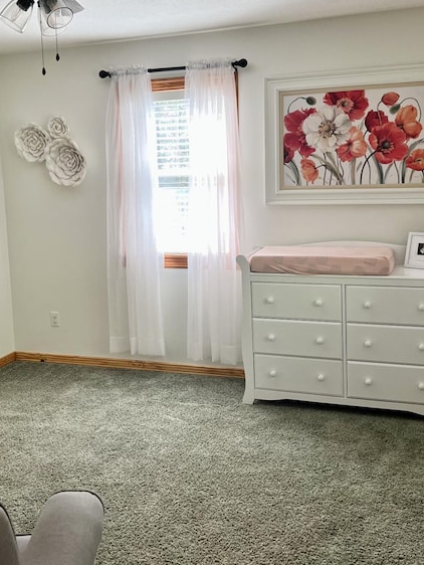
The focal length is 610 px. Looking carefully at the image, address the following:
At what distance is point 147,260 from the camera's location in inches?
175

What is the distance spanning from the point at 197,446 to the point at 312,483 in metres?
0.70

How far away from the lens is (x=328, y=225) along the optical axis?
414cm

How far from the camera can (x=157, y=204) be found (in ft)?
14.5

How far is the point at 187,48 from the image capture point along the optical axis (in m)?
4.23

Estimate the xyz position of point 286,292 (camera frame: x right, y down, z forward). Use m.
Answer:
(0.46, 0.06, 3.81)

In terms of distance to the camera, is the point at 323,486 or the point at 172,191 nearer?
the point at 323,486

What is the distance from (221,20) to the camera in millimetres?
3830

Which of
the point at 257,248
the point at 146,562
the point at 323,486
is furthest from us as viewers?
the point at 257,248

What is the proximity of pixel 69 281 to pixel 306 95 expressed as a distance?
2.32m

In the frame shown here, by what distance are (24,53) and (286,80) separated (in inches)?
82.6

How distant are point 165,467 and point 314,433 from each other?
0.91 metres

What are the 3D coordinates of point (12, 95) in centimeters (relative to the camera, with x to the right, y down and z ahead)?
(-159, -149, 468)

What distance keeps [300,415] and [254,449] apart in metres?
0.54

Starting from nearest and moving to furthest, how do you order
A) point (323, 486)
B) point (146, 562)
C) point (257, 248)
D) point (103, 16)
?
point (146, 562) → point (323, 486) → point (103, 16) → point (257, 248)

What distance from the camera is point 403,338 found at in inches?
143

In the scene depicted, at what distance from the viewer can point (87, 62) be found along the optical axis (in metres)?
4.46

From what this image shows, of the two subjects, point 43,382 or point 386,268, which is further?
point 43,382

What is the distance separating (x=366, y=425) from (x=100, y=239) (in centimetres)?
235

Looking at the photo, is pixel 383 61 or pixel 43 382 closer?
pixel 383 61

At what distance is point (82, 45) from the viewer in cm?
443

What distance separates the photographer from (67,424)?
375cm

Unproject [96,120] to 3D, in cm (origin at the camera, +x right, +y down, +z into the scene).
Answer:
(-87, -123, 452)
